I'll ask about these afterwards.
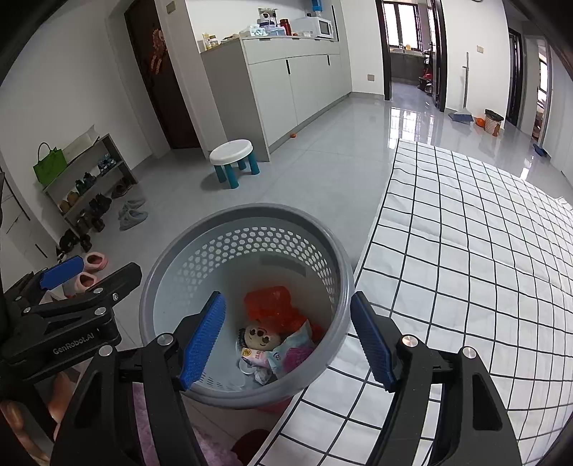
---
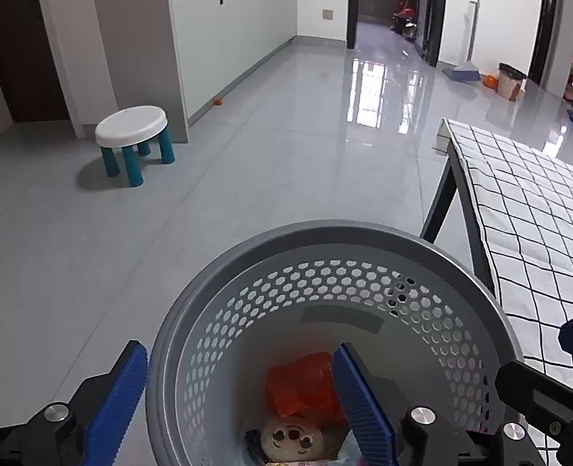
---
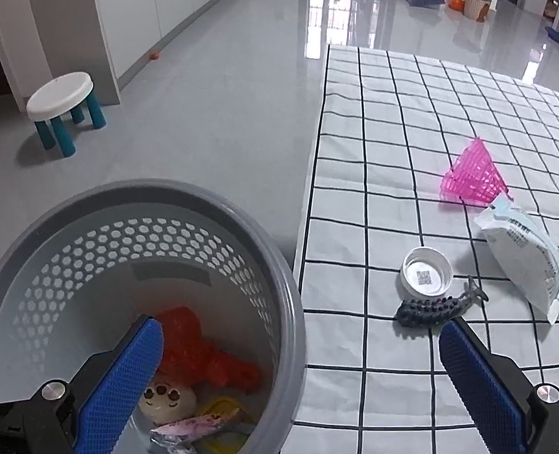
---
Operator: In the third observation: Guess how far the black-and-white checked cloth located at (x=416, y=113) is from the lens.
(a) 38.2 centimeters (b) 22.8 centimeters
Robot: (a) 38.2 centimeters
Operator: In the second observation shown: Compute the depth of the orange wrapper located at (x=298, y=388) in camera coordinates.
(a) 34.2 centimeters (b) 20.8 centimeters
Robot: (a) 34.2 centimeters
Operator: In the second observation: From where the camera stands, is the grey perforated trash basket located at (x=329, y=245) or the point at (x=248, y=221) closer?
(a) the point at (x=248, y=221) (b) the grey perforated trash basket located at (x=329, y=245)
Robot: (b) the grey perforated trash basket located at (x=329, y=245)
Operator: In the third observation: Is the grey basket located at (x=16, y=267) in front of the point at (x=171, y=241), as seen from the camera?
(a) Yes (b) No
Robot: (a) Yes
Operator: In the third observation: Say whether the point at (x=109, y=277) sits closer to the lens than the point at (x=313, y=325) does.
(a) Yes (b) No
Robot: (b) No
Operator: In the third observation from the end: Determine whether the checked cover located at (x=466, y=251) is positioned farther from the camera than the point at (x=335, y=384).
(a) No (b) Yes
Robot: (b) Yes
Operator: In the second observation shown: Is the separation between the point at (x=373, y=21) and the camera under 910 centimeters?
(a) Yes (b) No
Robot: (a) Yes
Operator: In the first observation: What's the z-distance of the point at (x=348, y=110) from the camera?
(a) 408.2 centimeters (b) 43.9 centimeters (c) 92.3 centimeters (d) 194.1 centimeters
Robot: (d) 194.1 centimeters
